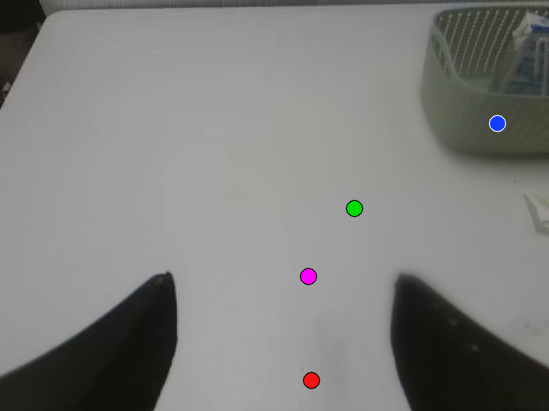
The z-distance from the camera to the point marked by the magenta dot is 38 centimeters.
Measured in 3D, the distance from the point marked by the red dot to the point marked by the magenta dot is 9 centimeters.
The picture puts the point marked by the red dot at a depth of 33 centimeters.
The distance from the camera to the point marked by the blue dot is 42 centimeters.
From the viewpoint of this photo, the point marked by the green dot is 43 centimeters away.
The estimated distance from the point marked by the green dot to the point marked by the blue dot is 16 centimeters.
